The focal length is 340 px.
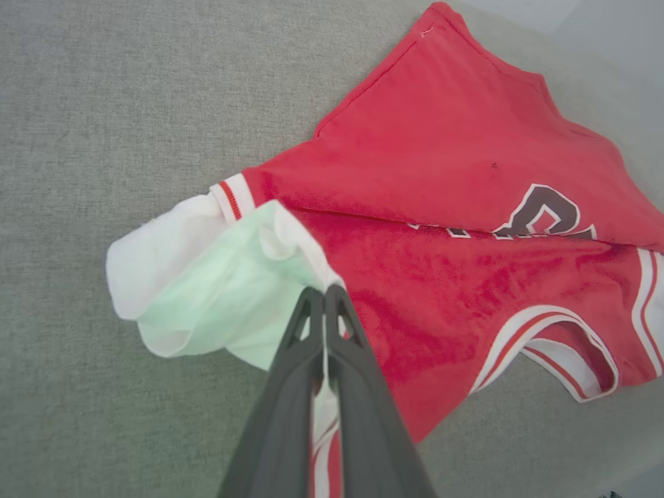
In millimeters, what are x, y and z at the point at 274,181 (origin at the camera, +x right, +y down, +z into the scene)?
(-28, -33, 164)

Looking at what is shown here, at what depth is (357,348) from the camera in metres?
0.076

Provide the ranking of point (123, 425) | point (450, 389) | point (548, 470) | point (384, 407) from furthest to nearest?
point (548, 470) > point (450, 389) > point (123, 425) > point (384, 407)

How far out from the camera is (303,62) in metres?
0.222

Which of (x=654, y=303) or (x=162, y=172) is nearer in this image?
(x=162, y=172)

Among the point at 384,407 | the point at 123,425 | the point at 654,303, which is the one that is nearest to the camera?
the point at 384,407

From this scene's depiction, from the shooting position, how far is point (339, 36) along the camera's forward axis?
24.6 cm

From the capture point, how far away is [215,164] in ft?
0.580

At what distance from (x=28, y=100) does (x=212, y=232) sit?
0.120 m

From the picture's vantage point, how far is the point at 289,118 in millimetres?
201

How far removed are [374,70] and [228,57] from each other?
0.098 metres

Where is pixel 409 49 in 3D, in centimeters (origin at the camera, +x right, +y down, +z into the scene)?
(6.1, -15.7, 25.9)

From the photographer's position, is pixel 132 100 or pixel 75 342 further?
pixel 132 100

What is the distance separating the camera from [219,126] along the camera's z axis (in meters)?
0.185

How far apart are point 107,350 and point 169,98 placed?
0.434 ft

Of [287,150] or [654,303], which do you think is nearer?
[287,150]

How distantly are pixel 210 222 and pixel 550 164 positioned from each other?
0.227m

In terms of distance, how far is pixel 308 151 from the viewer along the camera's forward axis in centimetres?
19.1

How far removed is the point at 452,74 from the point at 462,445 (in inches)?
10.27

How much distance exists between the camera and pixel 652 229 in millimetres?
243

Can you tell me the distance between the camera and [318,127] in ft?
0.662

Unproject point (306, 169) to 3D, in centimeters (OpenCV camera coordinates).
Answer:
(-1.3, -4.2, 17.6)

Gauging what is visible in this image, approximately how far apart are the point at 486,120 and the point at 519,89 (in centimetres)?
7.0
